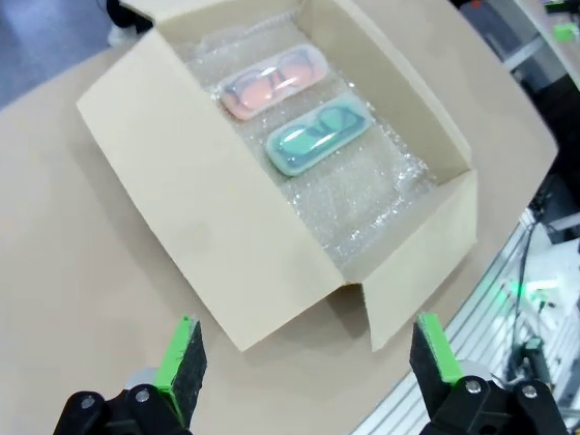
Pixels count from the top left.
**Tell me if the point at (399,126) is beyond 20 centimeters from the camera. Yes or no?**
Yes.

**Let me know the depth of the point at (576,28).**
Roughly 35.6 centimeters.

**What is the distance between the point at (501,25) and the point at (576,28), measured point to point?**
Roughly 281.4 centimeters.

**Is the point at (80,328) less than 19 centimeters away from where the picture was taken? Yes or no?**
No.

